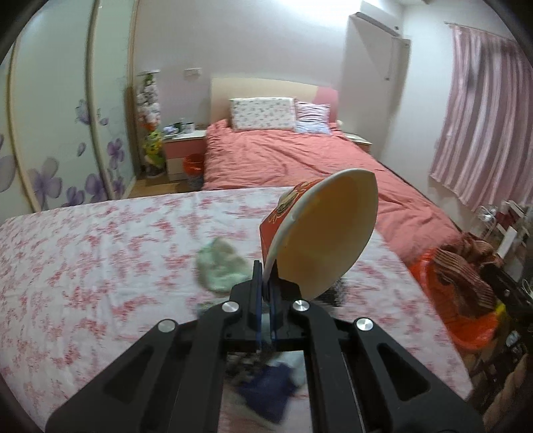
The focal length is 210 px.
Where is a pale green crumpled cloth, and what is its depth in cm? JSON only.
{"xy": [221, 266], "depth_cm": 27.2}
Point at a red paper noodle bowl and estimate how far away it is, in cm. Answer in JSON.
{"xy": [319, 233], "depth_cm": 14.7}
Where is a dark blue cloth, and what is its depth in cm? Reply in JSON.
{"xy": [270, 393], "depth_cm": 13.8}
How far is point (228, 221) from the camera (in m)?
0.375
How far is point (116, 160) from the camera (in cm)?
141.5
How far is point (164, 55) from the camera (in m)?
1.396
